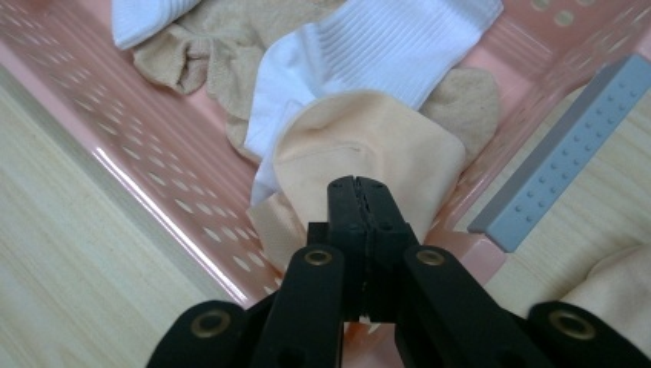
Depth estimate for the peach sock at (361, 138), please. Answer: The depth of the peach sock at (361, 138) is 16 centimeters.
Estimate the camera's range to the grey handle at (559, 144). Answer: Measured from the camera, the grey handle at (559, 144) is 10 centimeters away.
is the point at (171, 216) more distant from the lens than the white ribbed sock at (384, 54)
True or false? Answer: false
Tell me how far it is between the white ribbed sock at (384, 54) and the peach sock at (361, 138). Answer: The real-world distance between the white ribbed sock at (384, 54) and the peach sock at (361, 138) is approximately 6 centimeters.
